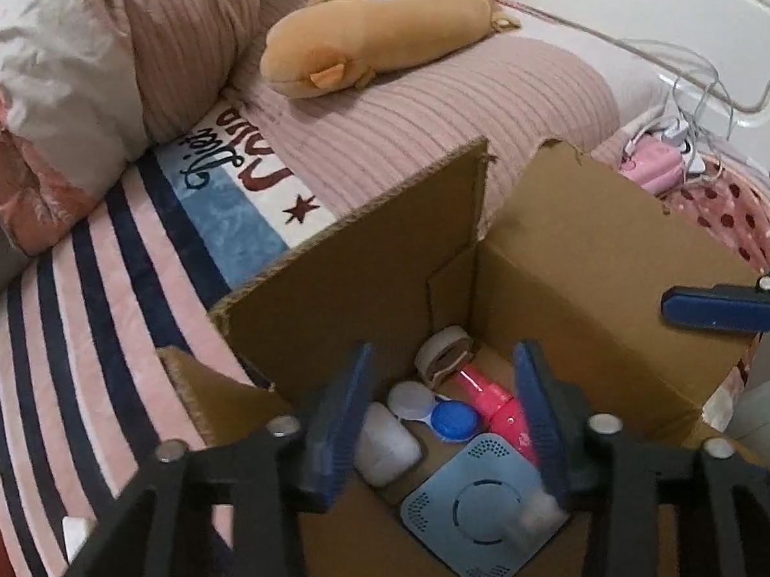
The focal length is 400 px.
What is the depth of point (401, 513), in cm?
18.7
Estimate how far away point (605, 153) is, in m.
0.36
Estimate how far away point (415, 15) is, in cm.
37.6
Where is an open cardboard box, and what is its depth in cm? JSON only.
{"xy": [583, 262], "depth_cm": 18.5}
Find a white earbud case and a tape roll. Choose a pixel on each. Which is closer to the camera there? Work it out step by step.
White earbud case: pixel (385, 447), depth ≈ 22.1 cm
Tape roll: pixel (443, 356), depth ≈ 25.4 cm
Depths: 22.1 < 25.4
Closer to the camera: white earbud case
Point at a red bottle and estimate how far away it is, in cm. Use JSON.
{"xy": [492, 395], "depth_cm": 24.0}
